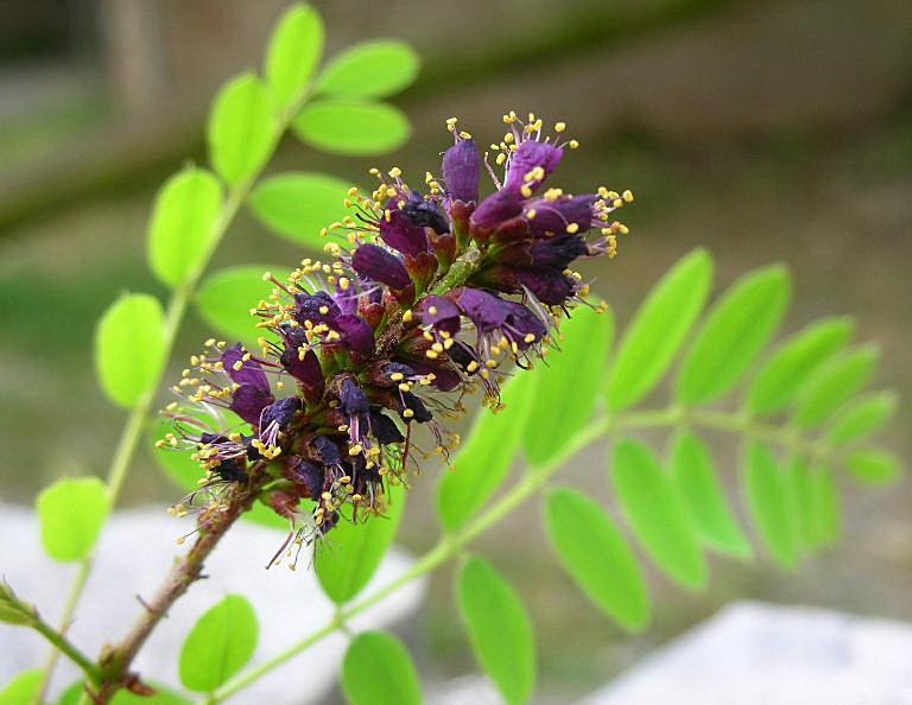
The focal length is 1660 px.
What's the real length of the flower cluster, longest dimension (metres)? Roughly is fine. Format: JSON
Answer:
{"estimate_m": 0.05}
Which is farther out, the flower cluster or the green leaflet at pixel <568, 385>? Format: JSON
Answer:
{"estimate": "green leaflet"}
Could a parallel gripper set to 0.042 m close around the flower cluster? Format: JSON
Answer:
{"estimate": true}
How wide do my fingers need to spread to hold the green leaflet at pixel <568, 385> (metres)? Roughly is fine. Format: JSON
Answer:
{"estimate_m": 0.01}
